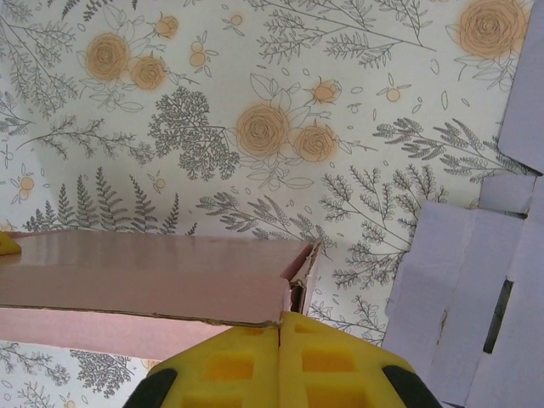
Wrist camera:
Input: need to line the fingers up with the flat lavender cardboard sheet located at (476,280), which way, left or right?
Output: right
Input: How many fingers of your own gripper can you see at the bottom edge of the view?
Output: Two fingers
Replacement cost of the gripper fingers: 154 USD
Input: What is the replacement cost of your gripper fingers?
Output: The replacement cost of the gripper fingers is 154 USD.
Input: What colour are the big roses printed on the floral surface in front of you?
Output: The big printed roses are a peachy orange.
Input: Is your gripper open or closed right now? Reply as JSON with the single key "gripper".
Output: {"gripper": "closed"}
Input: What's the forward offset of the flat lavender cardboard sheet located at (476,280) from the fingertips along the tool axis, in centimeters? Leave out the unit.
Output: 10.0
